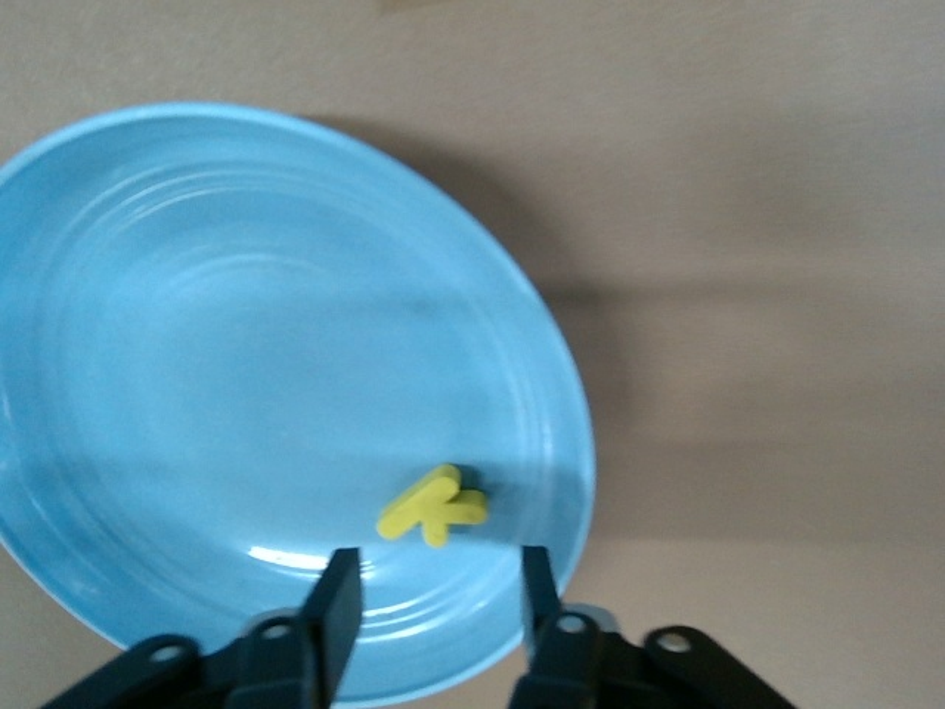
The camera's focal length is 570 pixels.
The gripper-frame vertical offset from the gripper line to the blue plate at [179, 370] comes out to 6 cm up.
Ignoring sideways offset, the blue plate at [179, 370] is ahead of the fingertips along the gripper's pointing direction by 2 cm.
To grasp the blue plate at [179, 370], the jaws have to slide left.
